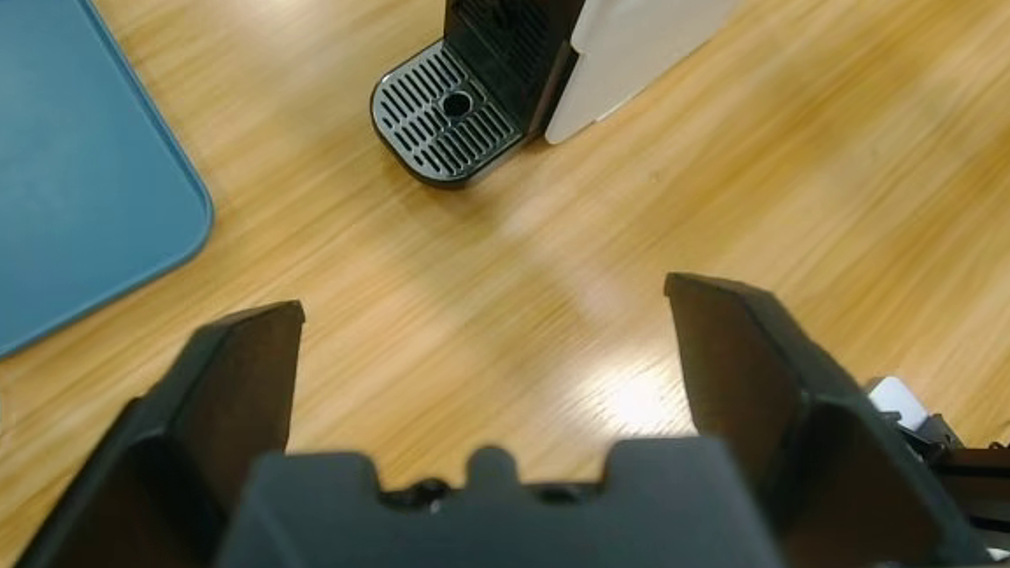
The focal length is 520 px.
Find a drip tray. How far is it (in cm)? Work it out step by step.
Position in the image: (439, 120)
Edge pixels: (397, 69), (482, 171)
Size in the image = sqrt((482 - 397)^2 + (171 - 69)^2) = 133 px
Real size ≈ 8.5 cm
Depth = focal length * real size / size in the image = 520 * 8.5 / 133 = 33.2 cm
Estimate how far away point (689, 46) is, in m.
0.371
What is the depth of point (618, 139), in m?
0.371
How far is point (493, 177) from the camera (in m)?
0.353
